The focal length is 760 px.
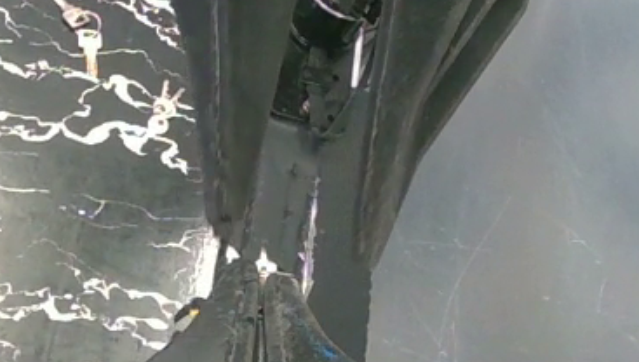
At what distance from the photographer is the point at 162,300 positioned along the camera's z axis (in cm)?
52.8

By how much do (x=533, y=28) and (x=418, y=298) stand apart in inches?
12.95

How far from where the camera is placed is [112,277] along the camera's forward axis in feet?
1.711

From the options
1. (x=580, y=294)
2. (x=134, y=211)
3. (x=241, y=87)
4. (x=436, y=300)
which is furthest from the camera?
(x=580, y=294)

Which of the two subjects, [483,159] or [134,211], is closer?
[134,211]

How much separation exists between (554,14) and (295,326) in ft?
2.467

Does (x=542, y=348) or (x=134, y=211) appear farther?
(x=542, y=348)

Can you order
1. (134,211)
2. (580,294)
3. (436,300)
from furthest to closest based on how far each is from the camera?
(580,294), (436,300), (134,211)

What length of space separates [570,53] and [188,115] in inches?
16.13

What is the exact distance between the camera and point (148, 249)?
0.539 metres

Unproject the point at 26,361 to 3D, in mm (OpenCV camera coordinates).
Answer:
(-192, 118, 479)

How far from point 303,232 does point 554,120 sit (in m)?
0.292

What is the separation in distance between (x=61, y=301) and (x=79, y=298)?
0.039ft

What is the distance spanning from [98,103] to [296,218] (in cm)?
17.7

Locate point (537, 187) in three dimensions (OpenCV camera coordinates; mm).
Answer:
(195, 6, 695)

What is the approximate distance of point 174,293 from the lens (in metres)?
0.533

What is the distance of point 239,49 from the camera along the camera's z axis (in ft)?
0.514

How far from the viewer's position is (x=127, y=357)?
0.503 m

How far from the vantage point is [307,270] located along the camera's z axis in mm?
579

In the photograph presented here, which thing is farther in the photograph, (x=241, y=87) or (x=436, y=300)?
(x=436, y=300)

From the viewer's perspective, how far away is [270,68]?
0.589ft

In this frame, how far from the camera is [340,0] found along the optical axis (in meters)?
0.597

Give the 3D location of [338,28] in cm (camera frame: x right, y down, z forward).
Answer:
(1.5, -12.6, 63.1)
